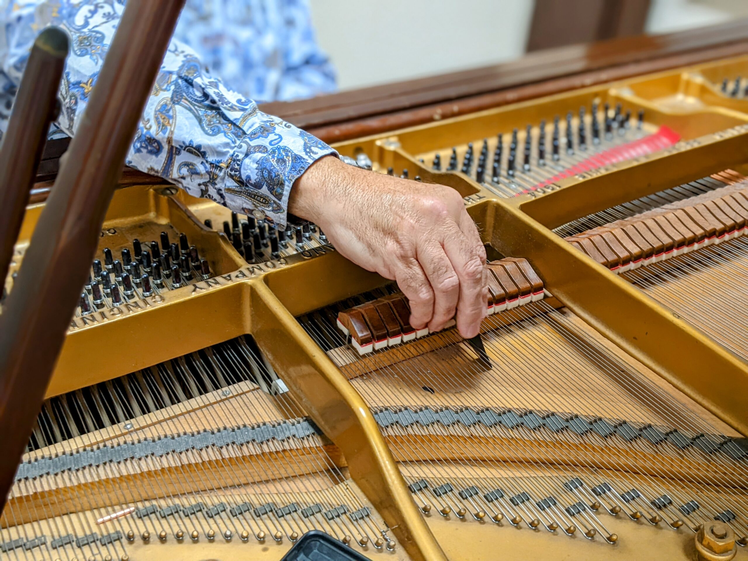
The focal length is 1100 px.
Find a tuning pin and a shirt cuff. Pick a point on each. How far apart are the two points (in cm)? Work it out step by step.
Tuning pin: at (527, 147), depth ≈ 108.4 cm
Shirt cuff: at (268, 179), depth ≈ 85.9 cm
Offset in the image plane ≈ 24.0 cm
Depth offset = 108.4 − 85.9 = 22.5 cm
Straight-line distance = √(offset in the image plane² + depth offset²) = √(24.0² + 22.5²) = 32.9 cm
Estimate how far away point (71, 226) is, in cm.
54.8
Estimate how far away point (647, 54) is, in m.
1.266
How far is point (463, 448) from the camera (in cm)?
79.2
